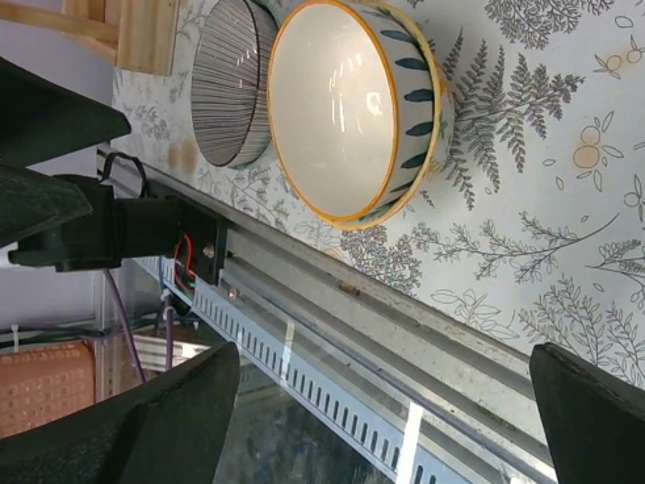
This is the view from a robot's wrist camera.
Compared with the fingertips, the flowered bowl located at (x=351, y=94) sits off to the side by 2.0 cm left.
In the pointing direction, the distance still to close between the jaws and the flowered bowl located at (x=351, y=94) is 18.2 cm.
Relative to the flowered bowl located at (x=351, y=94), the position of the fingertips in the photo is lower.
